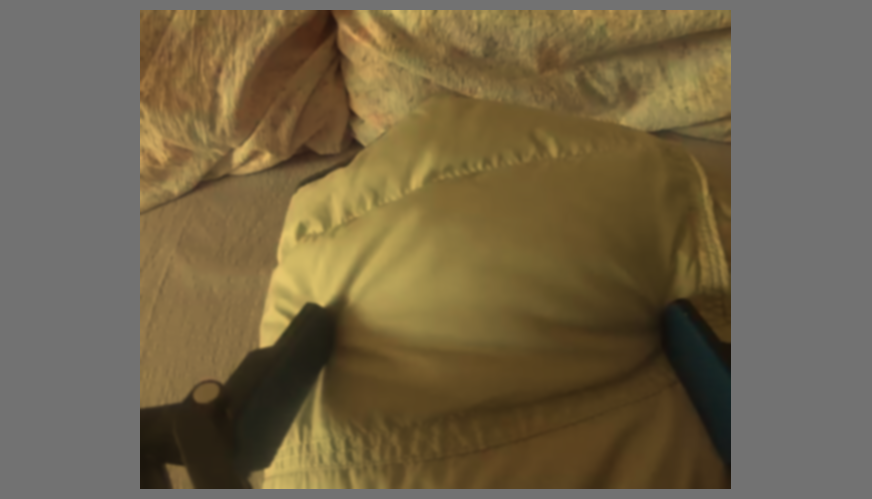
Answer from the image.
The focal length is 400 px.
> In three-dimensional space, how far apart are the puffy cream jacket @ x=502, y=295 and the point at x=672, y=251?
roughly 5.7 cm
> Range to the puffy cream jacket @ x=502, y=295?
roughly 10.4 cm
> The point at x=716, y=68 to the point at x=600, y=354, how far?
roughly 29.0 cm
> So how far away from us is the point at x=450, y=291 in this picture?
roughly 10.7 cm
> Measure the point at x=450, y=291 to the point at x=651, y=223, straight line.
roughly 6.5 cm
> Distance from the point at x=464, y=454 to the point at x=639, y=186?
roughly 9.6 cm
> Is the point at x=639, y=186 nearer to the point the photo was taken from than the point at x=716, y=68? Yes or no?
yes
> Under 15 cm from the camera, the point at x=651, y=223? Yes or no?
yes
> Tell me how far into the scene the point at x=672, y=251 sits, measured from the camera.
roughly 10.8 cm
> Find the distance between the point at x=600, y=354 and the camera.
roughly 10.2 cm
